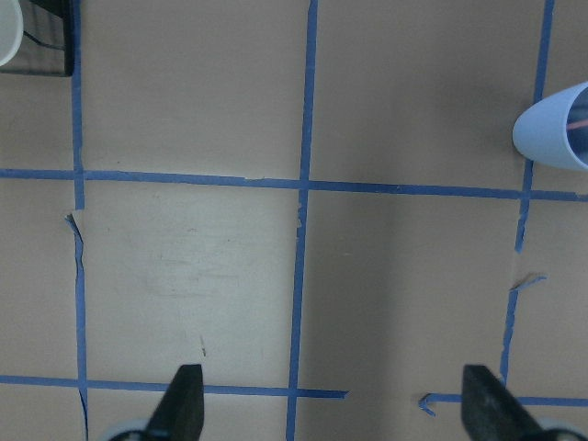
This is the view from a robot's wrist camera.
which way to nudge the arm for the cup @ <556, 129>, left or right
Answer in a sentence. In the photo, the cup @ <556, 129> is found to the right of the gripper.
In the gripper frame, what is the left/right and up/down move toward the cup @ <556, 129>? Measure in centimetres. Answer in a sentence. The gripper should go 20.5 cm to the right and 11.3 cm up.
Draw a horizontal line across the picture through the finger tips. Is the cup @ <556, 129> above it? Yes.
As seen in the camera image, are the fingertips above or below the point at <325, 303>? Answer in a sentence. The fingertips appear below the point at <325, 303> in the camera image.
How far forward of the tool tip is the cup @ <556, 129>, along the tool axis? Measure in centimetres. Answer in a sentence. For the fingertips to be even with the cup @ <556, 129>, the arm must advance 21.5 cm.
